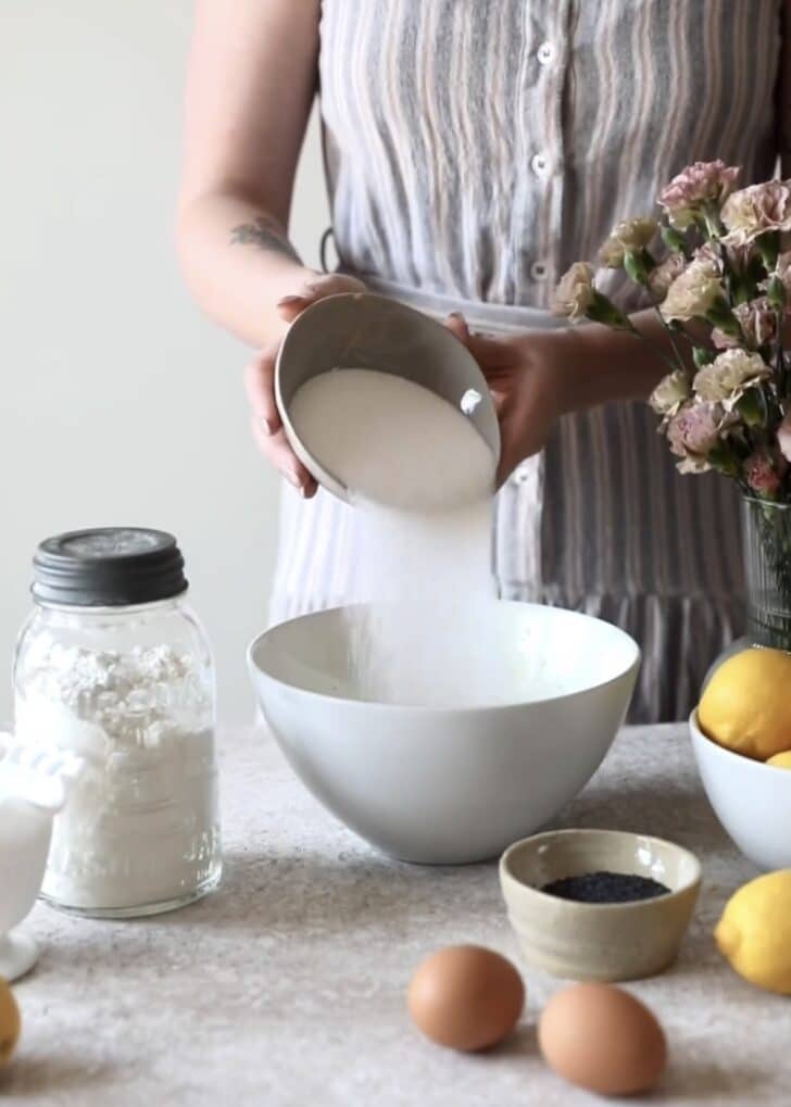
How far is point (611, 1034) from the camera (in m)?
0.708
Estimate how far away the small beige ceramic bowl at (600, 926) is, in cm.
81.2
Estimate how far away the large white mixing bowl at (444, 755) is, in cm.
93.3
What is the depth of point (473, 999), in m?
0.742
